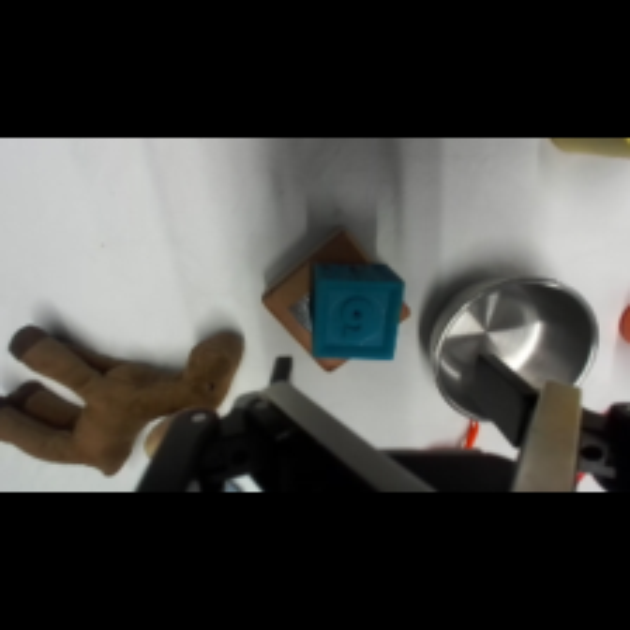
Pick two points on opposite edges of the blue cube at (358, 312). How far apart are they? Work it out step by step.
Real size ≈ 5.5 cm
Endpoints: (313, 312), (400, 312)
Size in the image = 400 - 313 = 87 px
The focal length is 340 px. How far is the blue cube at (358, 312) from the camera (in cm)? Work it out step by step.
Distance from the camera = focal length · real size / size in the image = 340 · 5.5 / 87 = 21.5 cm
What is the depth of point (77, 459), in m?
0.301
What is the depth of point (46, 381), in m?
0.328
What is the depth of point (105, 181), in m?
0.271
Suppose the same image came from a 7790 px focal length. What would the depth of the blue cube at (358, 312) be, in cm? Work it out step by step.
Distance from the camera = focal length · real size / size in the image = 7790 · 5.5 / 87 = 492.5 cm
